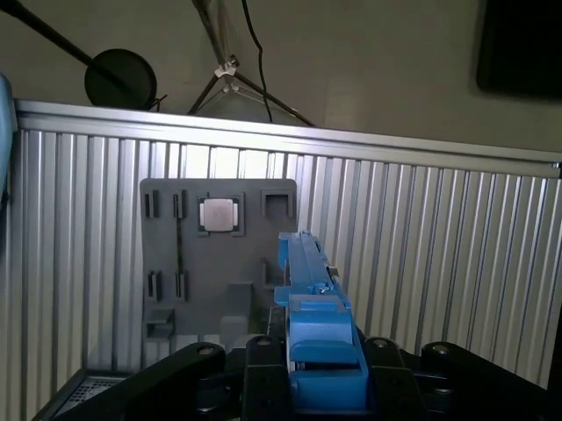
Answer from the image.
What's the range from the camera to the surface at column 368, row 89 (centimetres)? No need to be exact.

129 cm

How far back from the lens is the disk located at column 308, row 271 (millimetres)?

160 mm

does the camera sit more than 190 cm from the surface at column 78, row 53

No

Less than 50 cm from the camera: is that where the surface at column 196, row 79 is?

No

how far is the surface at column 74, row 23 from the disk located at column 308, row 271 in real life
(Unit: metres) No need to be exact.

1.47 m

